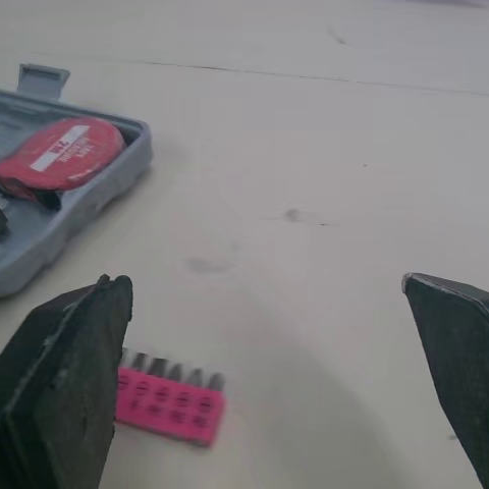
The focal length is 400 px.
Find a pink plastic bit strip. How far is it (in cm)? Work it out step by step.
Pixel: (164, 406)
Endpoints: (160, 433), (173, 381)
Size in pixels = √((173 − 160)² + (433 − 381)²) = 54 px
Actual size ≈ 1.6 cm
Distance = focal length × actual size ÷ size in pixels = 400 × 1.6 ÷ 54 = 11.9 cm
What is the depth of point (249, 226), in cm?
17.9
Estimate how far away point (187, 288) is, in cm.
15.8
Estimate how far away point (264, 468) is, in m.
0.113
